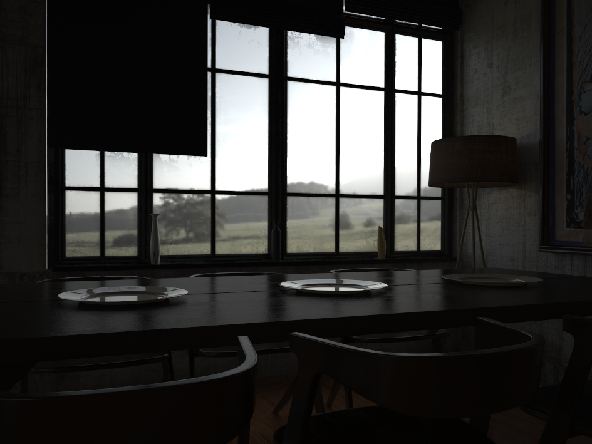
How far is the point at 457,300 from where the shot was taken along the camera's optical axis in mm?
2350

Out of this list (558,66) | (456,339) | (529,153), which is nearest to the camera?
(558,66)

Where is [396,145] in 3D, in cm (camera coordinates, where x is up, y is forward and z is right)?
(75, 545, 98)

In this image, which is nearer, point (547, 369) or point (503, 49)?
point (547, 369)

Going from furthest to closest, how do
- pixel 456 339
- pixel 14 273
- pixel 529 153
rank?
pixel 456 339 → pixel 529 153 → pixel 14 273

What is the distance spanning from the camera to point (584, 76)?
4290 millimetres

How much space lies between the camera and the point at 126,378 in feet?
14.2

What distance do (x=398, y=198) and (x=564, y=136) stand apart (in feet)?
5.15

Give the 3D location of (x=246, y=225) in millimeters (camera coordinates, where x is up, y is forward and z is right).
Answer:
(-33, 4836, -432)

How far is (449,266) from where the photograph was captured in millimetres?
5572

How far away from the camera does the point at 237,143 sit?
4808mm

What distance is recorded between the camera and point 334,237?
518 cm

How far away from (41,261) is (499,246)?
12.9 ft

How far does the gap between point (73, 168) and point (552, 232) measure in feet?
12.6

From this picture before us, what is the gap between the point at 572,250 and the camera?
169 inches

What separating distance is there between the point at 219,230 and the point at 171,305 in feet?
8.54

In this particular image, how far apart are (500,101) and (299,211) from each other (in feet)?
6.95

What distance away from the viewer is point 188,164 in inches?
183

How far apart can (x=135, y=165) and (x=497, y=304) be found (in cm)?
316

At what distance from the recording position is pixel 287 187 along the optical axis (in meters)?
4.99

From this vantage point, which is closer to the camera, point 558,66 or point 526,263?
point 558,66

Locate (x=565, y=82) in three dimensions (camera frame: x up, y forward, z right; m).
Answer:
(1.10, 4.45, 2.13)

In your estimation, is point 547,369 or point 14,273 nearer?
point 14,273
